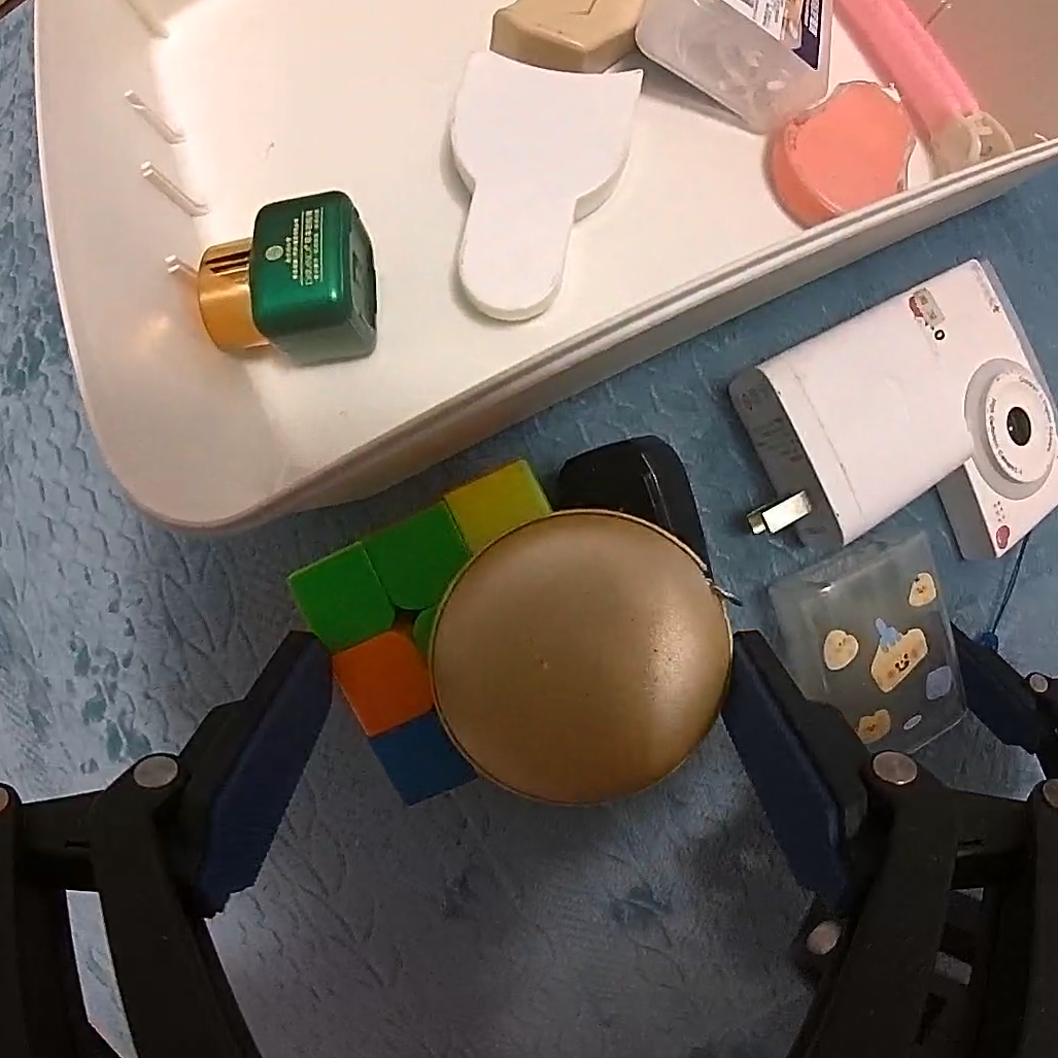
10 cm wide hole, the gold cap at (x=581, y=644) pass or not yep
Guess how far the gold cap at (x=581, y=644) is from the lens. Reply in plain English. Roughly 10 cm.
